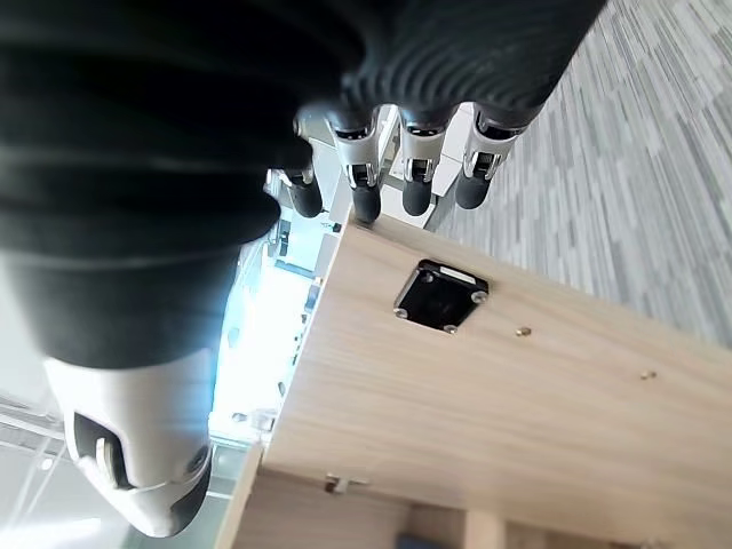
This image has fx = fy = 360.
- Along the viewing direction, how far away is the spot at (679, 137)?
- 35.9 in
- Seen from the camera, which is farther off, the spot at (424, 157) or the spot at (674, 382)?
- the spot at (674, 382)
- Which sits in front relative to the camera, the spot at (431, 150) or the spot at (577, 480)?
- the spot at (431, 150)
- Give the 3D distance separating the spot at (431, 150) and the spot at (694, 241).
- 39.2 in
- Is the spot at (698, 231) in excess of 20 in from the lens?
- yes
